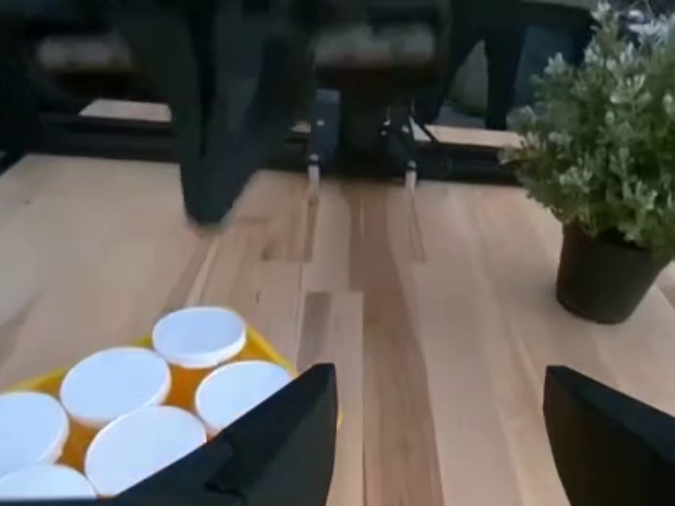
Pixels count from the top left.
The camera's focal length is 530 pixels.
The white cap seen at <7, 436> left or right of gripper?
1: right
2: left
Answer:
2: left
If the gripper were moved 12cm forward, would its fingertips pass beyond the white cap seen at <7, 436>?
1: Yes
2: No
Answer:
1: Yes
